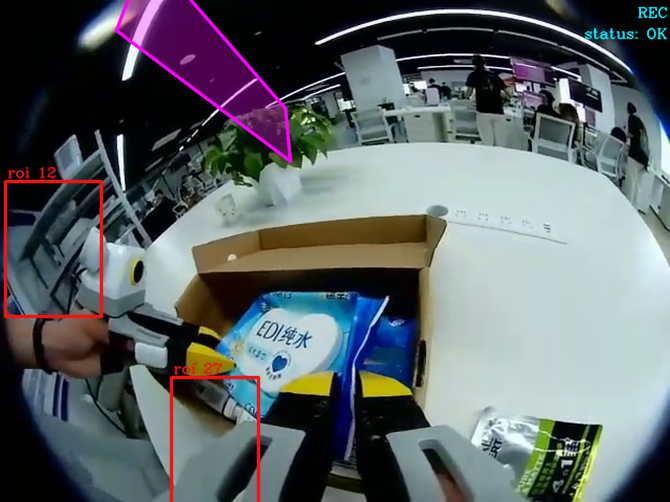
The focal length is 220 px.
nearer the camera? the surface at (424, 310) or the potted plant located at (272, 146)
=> the surface at (424, 310)
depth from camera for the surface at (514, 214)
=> 30.7 centimetres
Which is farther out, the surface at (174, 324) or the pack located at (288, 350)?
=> the surface at (174, 324)
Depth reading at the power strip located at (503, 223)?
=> 30.1 centimetres
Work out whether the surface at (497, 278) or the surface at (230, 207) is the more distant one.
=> the surface at (230, 207)
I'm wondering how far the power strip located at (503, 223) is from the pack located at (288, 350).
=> 37.0 centimetres
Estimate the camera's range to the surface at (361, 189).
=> 53.1 centimetres
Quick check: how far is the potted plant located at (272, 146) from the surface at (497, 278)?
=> 55.7 centimetres
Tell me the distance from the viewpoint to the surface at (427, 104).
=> 364.8 centimetres
